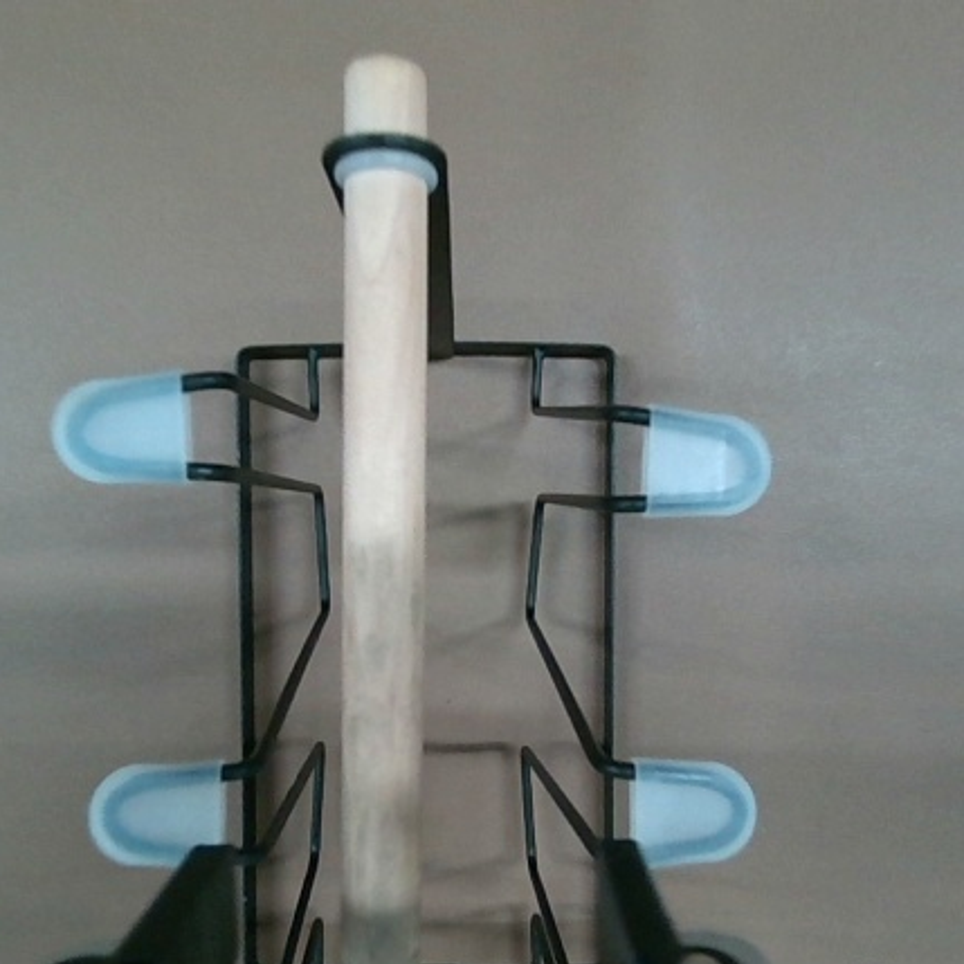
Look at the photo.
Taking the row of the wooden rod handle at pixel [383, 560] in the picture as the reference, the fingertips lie below it.
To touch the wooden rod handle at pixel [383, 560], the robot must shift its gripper 0cm to the left, 6cm up and 2cm back.
